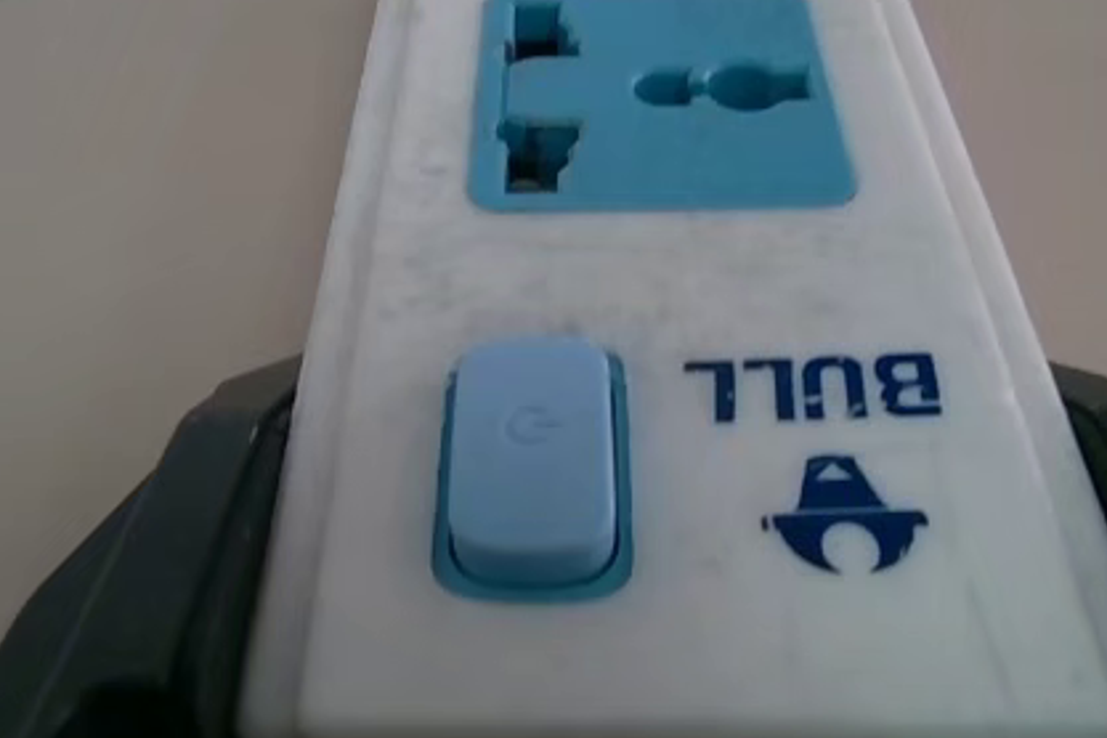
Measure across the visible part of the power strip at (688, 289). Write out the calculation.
True span ≈ 5.7 cm
Edges: (293, 435), (975, 184)
Apparent span = sqrt((975 - 293)^2 + (435 - 184)^2) = 727 px
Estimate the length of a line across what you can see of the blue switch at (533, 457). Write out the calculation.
True span ≈ 1.7 cm
Edges: (533, 338), (533, 598)
Apparent span = 598 - 338 = 260 px
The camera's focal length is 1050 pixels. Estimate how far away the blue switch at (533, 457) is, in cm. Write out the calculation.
Distance from the camera = focal length * true span / apparent span = 1050 * 1.7 / 260 = 6.9 cm
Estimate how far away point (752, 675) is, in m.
0.060
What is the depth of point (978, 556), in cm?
6.4
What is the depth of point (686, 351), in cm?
7.4
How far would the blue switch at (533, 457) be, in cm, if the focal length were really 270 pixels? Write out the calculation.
Distance from the camera = focal length * true span / apparent span = 270 * 1.7 / 260 = 1.8 cm
